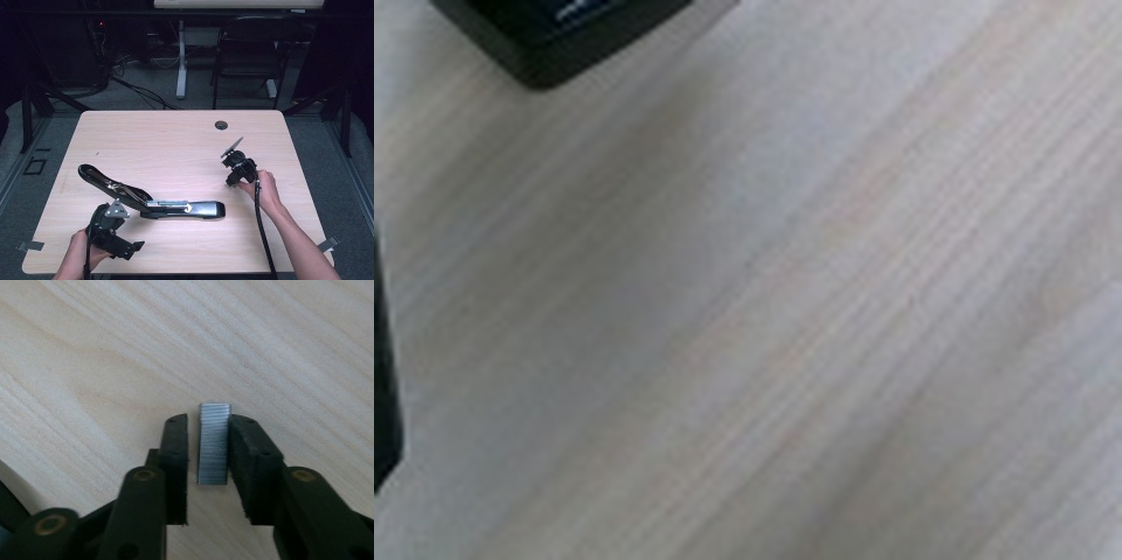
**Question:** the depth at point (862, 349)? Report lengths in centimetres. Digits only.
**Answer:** 16.5

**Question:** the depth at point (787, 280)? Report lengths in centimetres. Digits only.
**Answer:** 16.7

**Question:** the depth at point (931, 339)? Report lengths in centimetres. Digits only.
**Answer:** 16.5

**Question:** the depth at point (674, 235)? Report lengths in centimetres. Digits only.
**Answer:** 16.9

